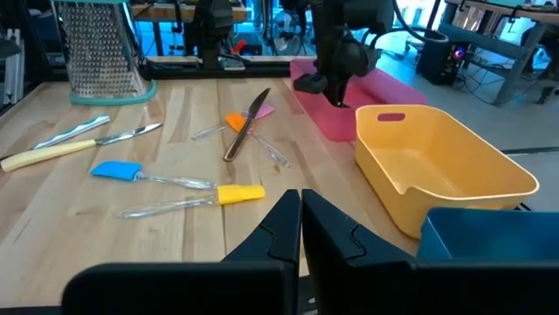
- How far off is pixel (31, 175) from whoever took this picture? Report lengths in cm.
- about 36.8 cm
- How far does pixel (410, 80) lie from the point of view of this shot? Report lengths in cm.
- about 322.0 cm
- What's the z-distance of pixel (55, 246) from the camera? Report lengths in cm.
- about 28.6 cm
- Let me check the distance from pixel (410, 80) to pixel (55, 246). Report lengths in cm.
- about 354.1 cm
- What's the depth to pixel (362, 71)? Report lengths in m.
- about 0.483 m
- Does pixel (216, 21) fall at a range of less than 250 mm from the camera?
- no
